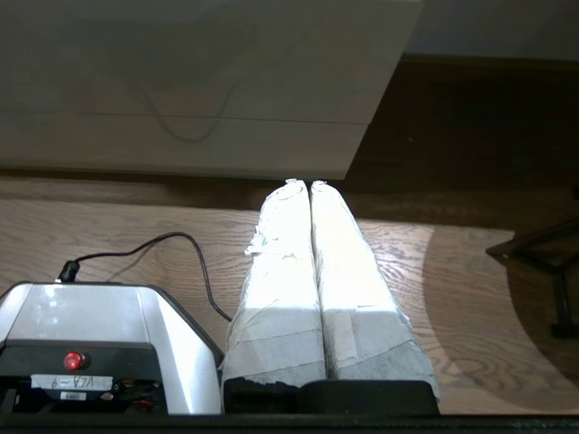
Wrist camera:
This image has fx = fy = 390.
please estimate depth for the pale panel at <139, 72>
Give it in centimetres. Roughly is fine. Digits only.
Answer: 53
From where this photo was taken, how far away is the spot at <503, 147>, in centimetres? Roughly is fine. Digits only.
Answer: 98
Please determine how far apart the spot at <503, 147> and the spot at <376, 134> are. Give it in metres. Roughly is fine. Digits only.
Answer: 0.32
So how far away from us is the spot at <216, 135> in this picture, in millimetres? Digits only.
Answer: 681
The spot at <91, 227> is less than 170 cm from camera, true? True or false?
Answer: True.
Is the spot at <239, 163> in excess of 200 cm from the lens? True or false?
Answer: False.
